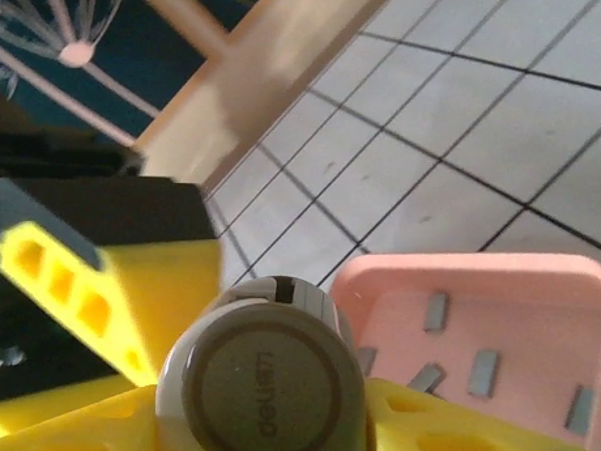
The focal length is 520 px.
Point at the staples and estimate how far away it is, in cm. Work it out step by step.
Position in the image: (481, 373)
Endpoints: (478, 397), (487, 349)
Apparent span = √((487 − 478)² + (397 − 349)²) = 49 px
Real span ≈ 2.9 cm
Distance = focal length × real span / apparent span = 520 × 2.9 / 49 = 30.8 cm
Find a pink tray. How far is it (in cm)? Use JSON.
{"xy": [537, 294], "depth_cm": 30.5}
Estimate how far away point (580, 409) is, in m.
0.26
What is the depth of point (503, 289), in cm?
31.7
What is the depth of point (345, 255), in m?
0.46
